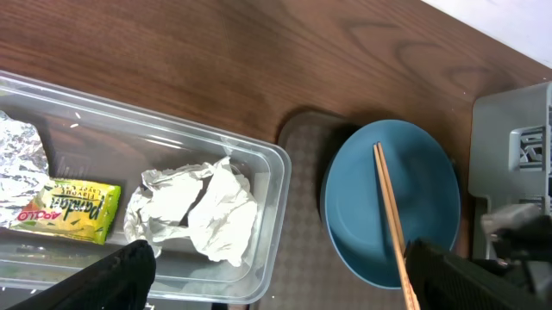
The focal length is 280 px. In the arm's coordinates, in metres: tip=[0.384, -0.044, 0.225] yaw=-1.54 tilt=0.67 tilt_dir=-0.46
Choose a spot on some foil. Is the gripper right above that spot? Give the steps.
Foil: at (23, 160)
Where the gripper would land: (207, 212)
Offset right in the picture ≈ -0.162 m
Offset up in the picture ≈ 0.046 m
Picture right, in the arm's axes = (cos(yaw), sin(yaw)) = (cos(-1.54), sin(-1.54)) = (0.031, -1.000)
Picture up, in the arm's axes = (-sin(yaw), cos(yaw)) = (1.000, 0.031)
Move = offset right · picture right + offset up · picture up = -0.162 · (0.031, -1.000) + 0.046 · (1.000, 0.031) = (0.041, 0.163) m
Goal = tip + move = (0.384, -0.044) + (0.041, 0.163) = (0.425, 0.119) m
Distance to move = √(0.041² + 0.163²) = 0.168 m
Lined up (within 0.02 m)? 0.168 ≥ 0.02, so no
